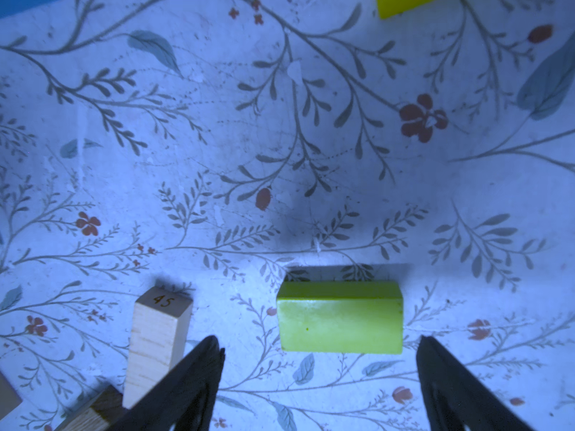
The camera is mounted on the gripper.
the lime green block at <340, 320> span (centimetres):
6.1
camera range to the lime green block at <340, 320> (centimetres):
11.7
